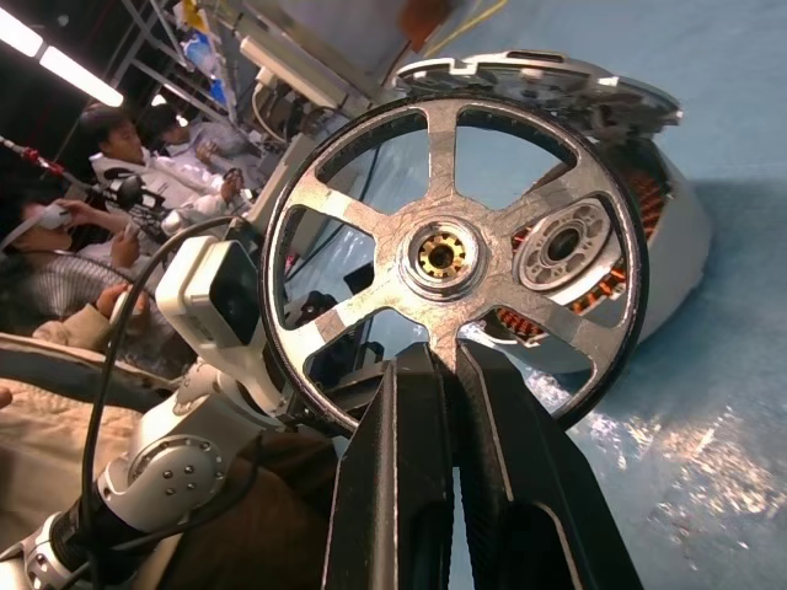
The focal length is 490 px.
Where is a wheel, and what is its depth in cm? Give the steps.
Pixel: (446, 269)
Opposite edges: (259, 263), (645, 257)
Size in the image = sqrt((645 - 259)**2 + (263 - 257)**2) = 386 px
True size ~ 8.0 cm
Distance = focal length * true size / size in the image = 490 * 8.0 / 386 = 10.2 cm
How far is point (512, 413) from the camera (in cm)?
7.2
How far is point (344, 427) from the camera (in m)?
0.100
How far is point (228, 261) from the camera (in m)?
0.194
